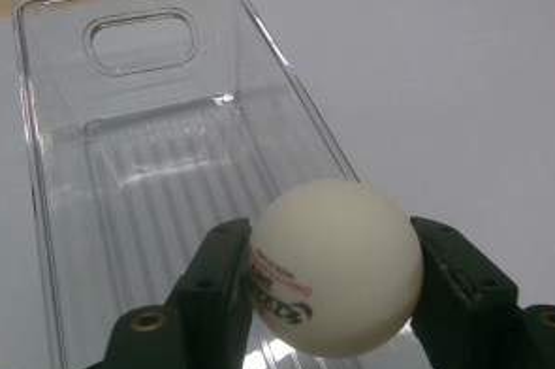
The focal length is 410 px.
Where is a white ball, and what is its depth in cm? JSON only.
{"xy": [335, 272], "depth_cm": 7.0}
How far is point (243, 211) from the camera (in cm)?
21.8
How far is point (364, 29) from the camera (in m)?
0.307
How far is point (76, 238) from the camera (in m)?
0.202
